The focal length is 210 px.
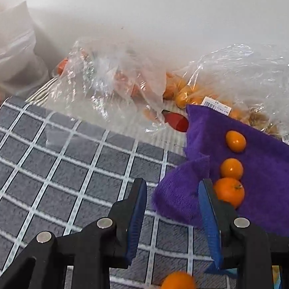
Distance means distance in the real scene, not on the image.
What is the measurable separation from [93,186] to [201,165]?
0.407ft

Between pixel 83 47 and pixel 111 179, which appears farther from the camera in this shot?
pixel 83 47

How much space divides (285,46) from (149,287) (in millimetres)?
516

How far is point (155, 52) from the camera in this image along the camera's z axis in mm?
430

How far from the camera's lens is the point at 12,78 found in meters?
0.374

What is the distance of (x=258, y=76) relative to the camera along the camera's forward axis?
373 millimetres

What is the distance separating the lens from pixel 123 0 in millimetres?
372

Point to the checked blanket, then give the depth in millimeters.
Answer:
[42, 184], 206 millimeters

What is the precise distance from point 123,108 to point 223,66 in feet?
0.761

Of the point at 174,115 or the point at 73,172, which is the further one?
the point at 174,115

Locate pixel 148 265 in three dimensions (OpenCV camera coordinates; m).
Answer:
(0.000, 0.115, 0.170)

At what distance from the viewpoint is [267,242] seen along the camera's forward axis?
0.190ft

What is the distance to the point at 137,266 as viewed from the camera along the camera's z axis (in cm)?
16.7

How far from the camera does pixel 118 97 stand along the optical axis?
0.302 m

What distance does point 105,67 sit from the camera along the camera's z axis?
308mm

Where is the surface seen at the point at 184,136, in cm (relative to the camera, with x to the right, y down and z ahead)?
(6.5, -1.3, 33.2)

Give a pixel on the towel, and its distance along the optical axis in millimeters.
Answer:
(275, 184), 289 millimeters

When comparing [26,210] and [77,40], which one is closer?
[26,210]

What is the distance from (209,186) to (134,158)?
16.7 cm
